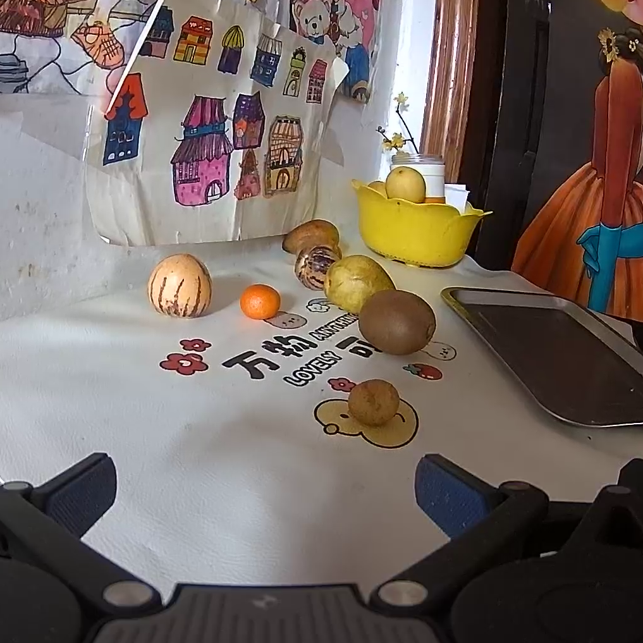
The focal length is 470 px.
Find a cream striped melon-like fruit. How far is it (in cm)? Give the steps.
Position in the image: (179, 285)
Endpoints: (147, 285), (212, 285)
Apparent size = 212 - 147 = 65 px
Physical size ≈ 5.2 cm
Distance = focal length × physical size / apparent size = 470 × 5.2 / 65 = 37.6 cm
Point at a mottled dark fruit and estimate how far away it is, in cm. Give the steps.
Position in the image: (315, 265)
Endpoints: (304, 285), (324, 245)
Apparent size = √((324 - 304)² + (285 - 245)²) = 45 px
Physical size ≈ 4.7 cm
Distance = focal length × physical size / apparent size = 470 × 4.7 / 45 = 49.1 cm
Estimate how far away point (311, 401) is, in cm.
28.5
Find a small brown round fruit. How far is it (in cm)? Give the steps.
Position in the image: (373, 402)
Endpoints: (373, 379), (373, 428)
Apparent size = 428 - 379 = 49 px
Physical size ≈ 2.9 cm
Distance = focal length × physical size / apparent size = 470 × 2.9 / 49 = 27.8 cm
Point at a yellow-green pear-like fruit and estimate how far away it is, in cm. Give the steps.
Position in the image: (356, 284)
Endpoints: (328, 301), (380, 265)
Apparent size = √((380 - 328)² + (301 - 265)²) = 63 px
Physical size ≈ 5.8 cm
Distance = focal length × physical size / apparent size = 470 × 5.8 / 63 = 43.3 cm
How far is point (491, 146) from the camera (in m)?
0.832
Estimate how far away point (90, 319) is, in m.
0.346
